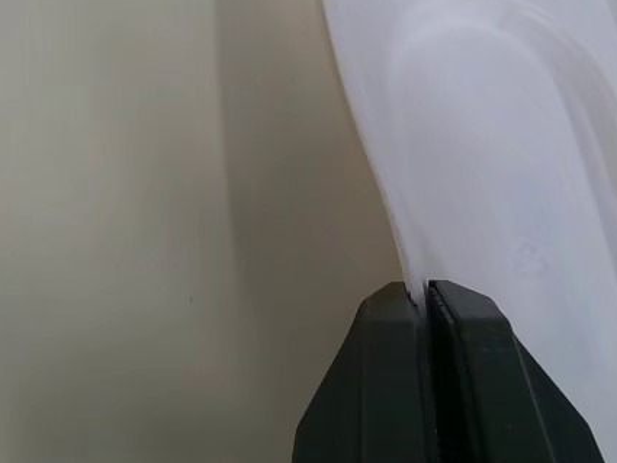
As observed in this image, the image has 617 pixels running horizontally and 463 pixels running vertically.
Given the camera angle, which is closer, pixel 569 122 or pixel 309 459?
pixel 309 459

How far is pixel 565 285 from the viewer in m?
0.120

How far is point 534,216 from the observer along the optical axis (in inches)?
4.87

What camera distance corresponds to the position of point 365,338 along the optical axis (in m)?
0.073

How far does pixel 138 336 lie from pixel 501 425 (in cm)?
6.1

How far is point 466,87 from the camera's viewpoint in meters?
0.131

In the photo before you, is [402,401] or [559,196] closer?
[402,401]

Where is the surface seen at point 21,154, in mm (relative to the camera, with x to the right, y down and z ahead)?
(-50, -13, 104)

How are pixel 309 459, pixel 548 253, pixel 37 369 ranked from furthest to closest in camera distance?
1. pixel 548 253
2. pixel 37 369
3. pixel 309 459

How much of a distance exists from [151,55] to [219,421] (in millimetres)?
71

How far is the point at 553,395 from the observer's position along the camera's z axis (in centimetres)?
6.5

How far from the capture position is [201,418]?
93 millimetres

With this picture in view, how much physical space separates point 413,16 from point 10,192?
91mm

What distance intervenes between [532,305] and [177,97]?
0.083 m

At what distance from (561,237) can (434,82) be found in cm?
4.6

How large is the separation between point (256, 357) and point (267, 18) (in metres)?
0.071

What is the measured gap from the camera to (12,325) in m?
0.094

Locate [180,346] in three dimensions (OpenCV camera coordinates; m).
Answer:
(-0.021, 0.019, 0.097)

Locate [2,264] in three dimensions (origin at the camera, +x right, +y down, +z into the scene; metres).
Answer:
(-0.049, 0.006, 0.097)

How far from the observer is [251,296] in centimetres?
10.2

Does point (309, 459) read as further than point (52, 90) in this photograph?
No

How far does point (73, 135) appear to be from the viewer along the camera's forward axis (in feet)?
0.352

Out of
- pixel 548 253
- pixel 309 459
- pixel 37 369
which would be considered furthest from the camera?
pixel 548 253
